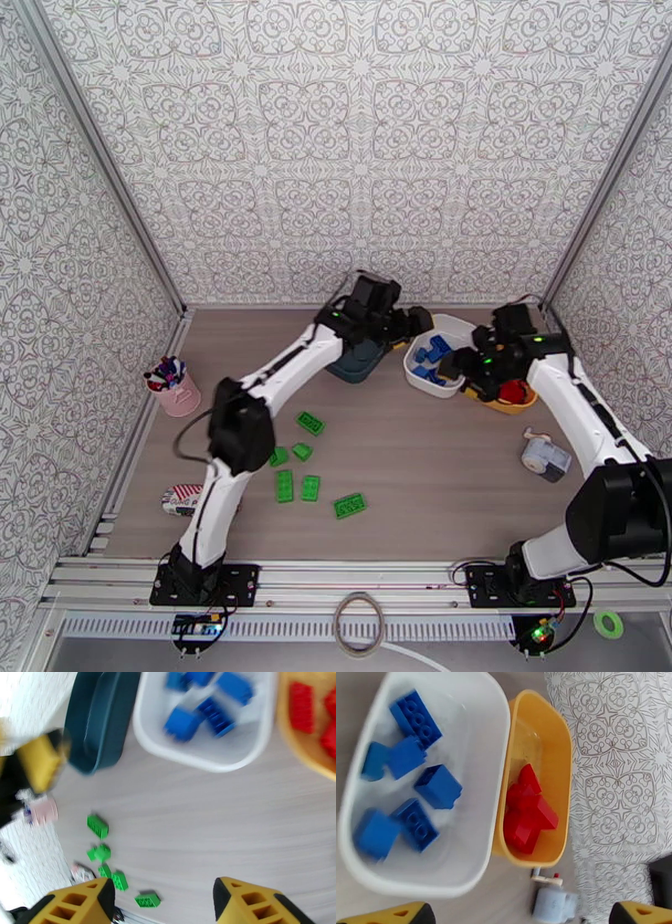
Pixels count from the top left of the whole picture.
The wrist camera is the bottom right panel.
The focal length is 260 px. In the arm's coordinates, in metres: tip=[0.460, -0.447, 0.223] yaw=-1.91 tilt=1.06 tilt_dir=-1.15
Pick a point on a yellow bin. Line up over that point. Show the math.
Yellow bin: pixel (535, 753)
Spot straight below the gripper: (375, 876)
Error right in the picture ≈ 0.301 m
Error up in the picture ≈ 0.187 m
Picture right, in the arm's axes = (cos(yaw), sin(yaw)) = (cos(-1.91), sin(-1.91)) = (-0.333, -0.943)
Picture up, in the arm's axes = (-sin(yaw), cos(yaw)) = (0.943, -0.333)
Move = error right · picture right + error up · picture up = 0.301 · (-0.333, -0.943) + 0.187 · (0.943, -0.333) = (0.076, -0.346) m
Target = tip + move = (0.460, -0.447) + (0.076, -0.346) = (0.536, -0.793) m
Length of the move = √(0.076² + (-0.346)²) = 0.354 m
Lined up before moving (within 0.02 m)? 0.354 ≥ 0.02, so no
